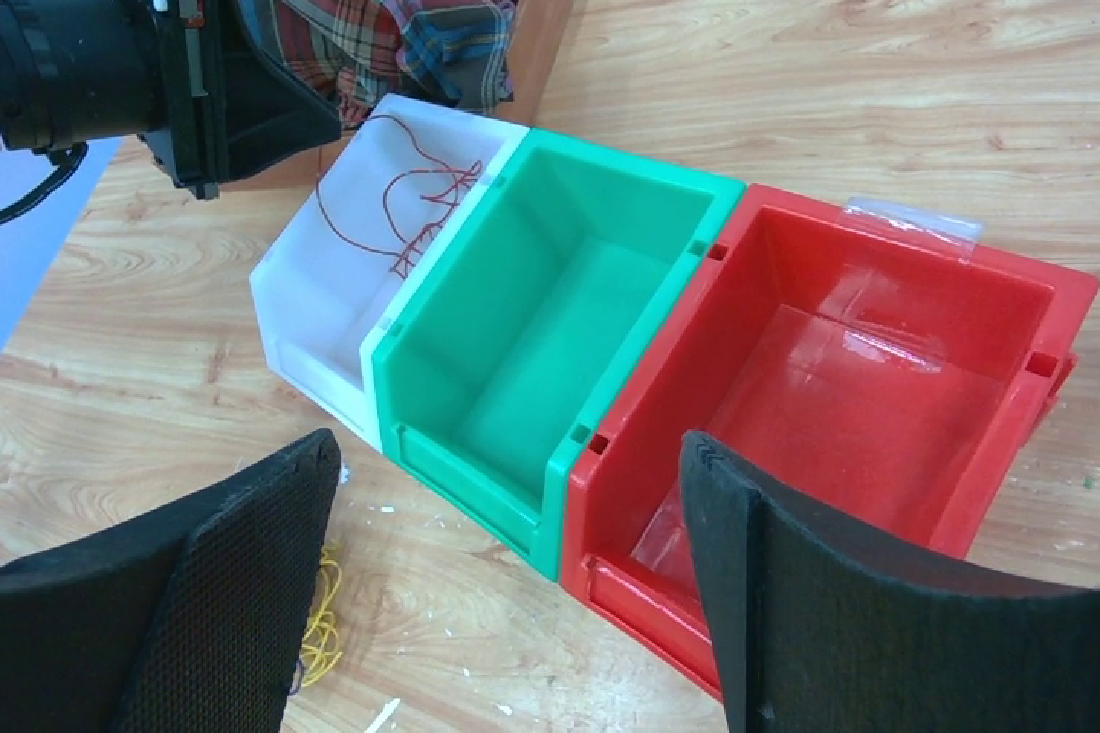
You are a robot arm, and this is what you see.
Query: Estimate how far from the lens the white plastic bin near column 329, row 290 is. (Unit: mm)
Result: 414 mm.
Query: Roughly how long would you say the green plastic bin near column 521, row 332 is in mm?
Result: About 182 mm, I think.
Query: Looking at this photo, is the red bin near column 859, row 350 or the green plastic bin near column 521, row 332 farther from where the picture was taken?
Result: The green plastic bin is more distant.
